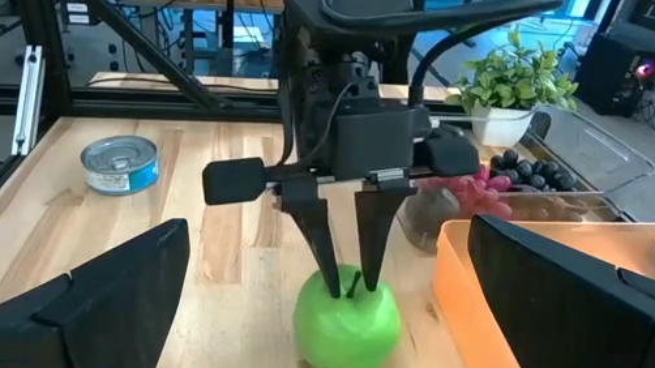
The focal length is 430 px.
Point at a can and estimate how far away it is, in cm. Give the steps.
Location: (120, 158)
Edges: (84, 165), (157, 165)
Apparent span = 157 - 84 = 73 px
Physical span ≈ 7.9 cm
Distance = focal length × physical span / apparent span = 430 × 7.9 / 73 = 46.5 cm
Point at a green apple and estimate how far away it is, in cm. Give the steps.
Location: (346, 326)
Edges: (294, 309), (398, 335)
Apparent span = √((398 - 294)² + (335 - 309)²) = 107 px
Physical span ≈ 7.6 cm
Distance = focal length × physical span / apparent span = 430 × 7.6 / 107 = 30.5 cm
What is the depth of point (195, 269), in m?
0.40
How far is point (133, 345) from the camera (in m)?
0.08
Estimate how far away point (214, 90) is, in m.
0.73
